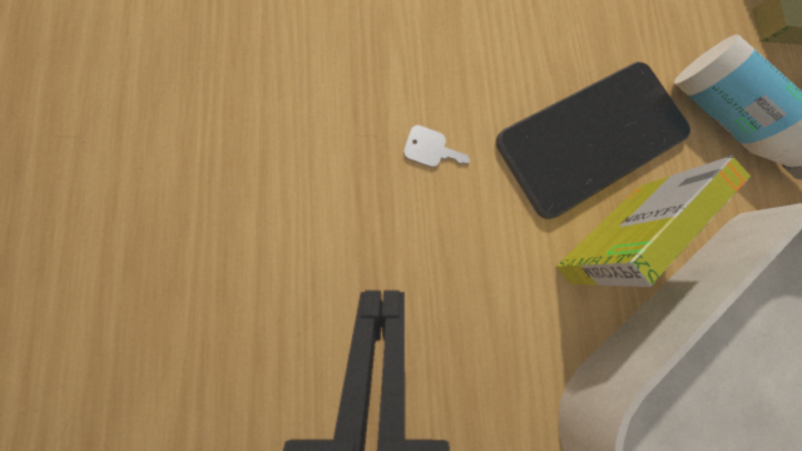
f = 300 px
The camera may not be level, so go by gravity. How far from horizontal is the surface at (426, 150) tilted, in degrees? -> 0
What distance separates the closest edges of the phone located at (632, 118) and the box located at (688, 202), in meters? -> 0.013
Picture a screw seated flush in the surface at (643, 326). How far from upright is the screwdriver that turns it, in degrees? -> 90
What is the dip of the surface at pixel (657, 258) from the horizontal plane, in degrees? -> 0
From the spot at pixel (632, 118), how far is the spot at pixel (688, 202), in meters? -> 0.104
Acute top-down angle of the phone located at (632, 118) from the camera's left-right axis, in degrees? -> 30
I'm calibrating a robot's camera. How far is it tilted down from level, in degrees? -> 78
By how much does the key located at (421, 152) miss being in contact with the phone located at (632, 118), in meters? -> 0.025
